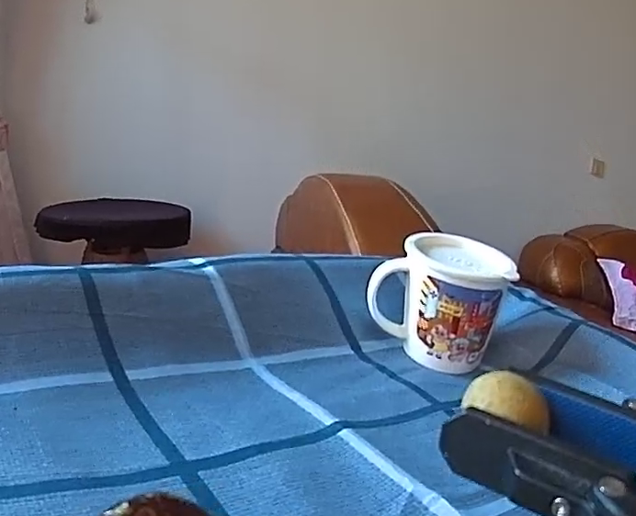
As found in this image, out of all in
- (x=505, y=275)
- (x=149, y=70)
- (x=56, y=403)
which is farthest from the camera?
(x=149, y=70)

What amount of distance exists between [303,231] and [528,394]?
1686mm

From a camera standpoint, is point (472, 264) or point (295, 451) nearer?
point (295, 451)

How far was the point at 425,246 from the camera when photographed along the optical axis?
49.6cm

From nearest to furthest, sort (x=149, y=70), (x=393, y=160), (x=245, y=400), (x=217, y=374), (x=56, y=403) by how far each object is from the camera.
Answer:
(x=56, y=403)
(x=245, y=400)
(x=217, y=374)
(x=149, y=70)
(x=393, y=160)

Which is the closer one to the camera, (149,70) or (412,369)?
(412,369)

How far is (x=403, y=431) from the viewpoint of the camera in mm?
352

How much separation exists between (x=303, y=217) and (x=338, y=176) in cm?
22.1

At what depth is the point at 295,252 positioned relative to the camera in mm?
1910

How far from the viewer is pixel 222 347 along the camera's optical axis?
1.356 ft

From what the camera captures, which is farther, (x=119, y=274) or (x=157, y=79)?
(x=157, y=79)

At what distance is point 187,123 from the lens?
2.431 m

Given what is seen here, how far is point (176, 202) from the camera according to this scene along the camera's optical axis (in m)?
2.488

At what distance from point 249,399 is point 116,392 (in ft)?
0.289

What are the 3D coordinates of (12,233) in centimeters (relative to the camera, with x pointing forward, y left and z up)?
(215.3, 127.6, 15.2)

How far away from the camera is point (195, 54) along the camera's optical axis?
2371 mm

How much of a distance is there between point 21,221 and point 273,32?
139.5 centimetres

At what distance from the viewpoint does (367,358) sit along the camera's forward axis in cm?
46.8

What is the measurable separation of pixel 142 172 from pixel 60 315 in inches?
86.60

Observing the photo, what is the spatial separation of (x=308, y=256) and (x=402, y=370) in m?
0.143

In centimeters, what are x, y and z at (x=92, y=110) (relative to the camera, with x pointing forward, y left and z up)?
(234.7, 95.8, 70.6)

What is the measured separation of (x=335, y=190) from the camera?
1551 millimetres

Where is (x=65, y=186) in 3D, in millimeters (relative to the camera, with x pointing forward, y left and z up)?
(2389, 1120, 365)
